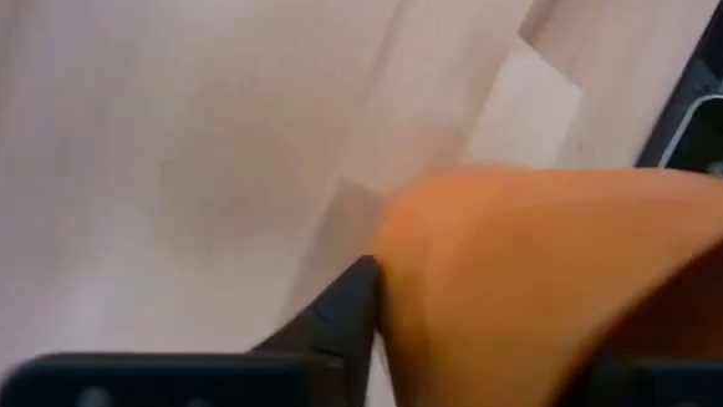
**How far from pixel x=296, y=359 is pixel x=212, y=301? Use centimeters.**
Roughly 9.7 cm.

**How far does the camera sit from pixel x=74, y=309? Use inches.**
The depth is 4.3 in.

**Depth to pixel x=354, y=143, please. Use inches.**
Somewhere near 5.0 in.

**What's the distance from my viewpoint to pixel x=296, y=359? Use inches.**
1.4 in, roughly.

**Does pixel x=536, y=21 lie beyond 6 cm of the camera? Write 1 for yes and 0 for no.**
1

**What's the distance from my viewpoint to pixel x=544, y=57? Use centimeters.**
Roughly 14.8 cm.

